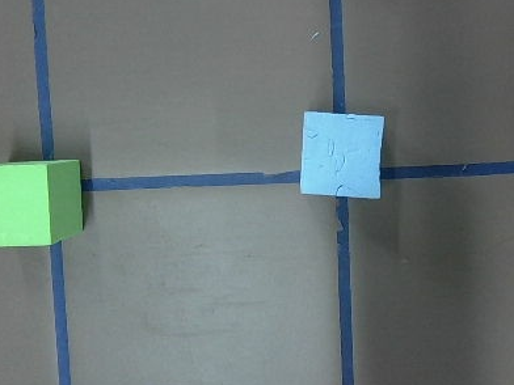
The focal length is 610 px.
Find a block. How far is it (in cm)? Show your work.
Location: (22, 203)
Endpoints: (22, 162), (27, 244)
Size in the image = √((27 - 22)² + (244 - 162)²) = 82 px
True size ≈ 6.2 cm
Distance = focal length × true size / size in the image = 610 × 6.2 / 82 = 46.1 cm
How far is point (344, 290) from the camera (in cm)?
50.9
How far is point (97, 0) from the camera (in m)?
0.493
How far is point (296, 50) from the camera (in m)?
0.494
